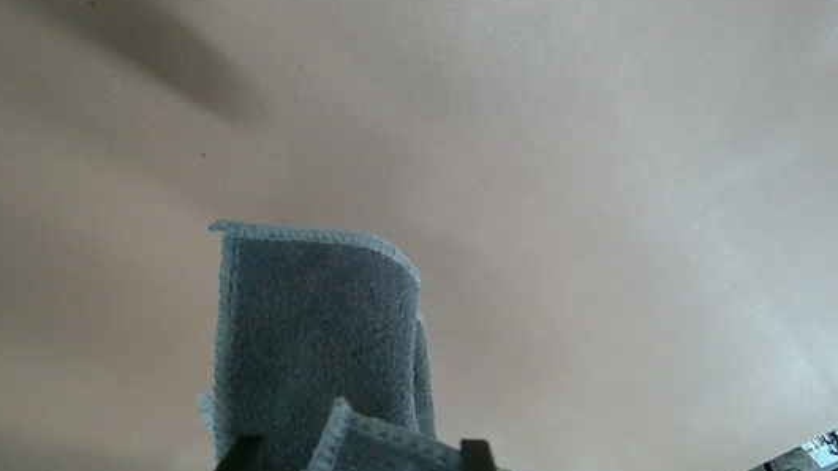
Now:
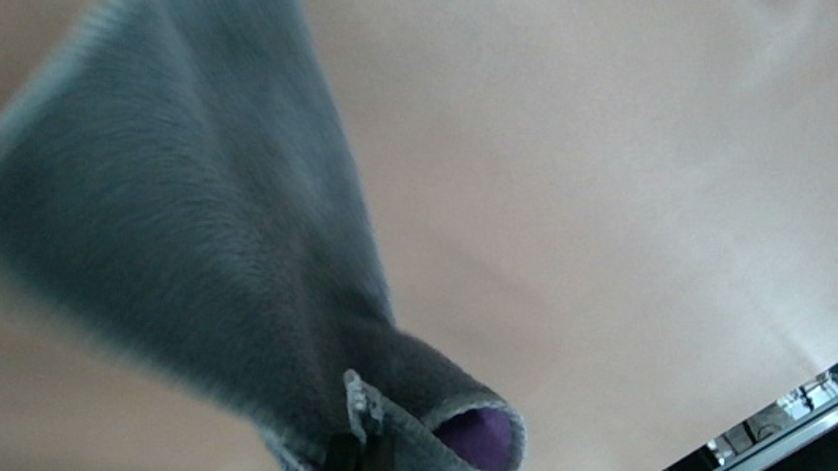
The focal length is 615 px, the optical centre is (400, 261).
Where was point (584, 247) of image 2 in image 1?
[612, 239]
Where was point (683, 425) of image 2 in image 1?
[705, 458]
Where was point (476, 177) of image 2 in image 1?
[492, 137]
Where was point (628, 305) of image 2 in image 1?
[657, 315]
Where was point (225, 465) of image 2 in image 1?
[188, 450]
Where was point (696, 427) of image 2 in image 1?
[719, 461]
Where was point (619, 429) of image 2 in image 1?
[633, 455]
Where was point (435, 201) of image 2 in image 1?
[441, 161]
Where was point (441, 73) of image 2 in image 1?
out of view
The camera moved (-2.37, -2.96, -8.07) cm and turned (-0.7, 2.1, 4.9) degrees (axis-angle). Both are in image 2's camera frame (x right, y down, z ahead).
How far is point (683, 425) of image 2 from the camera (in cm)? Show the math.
In image 1: (705, 458)
Lens distortion: small
With the camera's turn undone = (705, 458) rotated by (0.7, -2.1, -4.9) degrees = (691, 421)
Shift in x = 691 − 683 = 8 px, too small to triangulate
Depth by eye ≈ 122.5 cm
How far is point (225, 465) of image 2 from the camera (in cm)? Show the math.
In image 1: (188, 450)
Lens distortion: small
With the camera's turn undone = (188, 450) rotated by (0.7, -2.1, -4.9) degrees = (180, 463)
Shift in x = 180 − 225 = -45 px
Pixels from centre = 180 − 400 = -220 px
Depth = (focal length × move right − pixels from centre × move ahead) / shift = (615 × (-2.37) − (-220) × (-8.07)) / (-45) = (-1457.55 − 1775.4) / (-45) = -3232.95 / (-45) = 71.8 cm
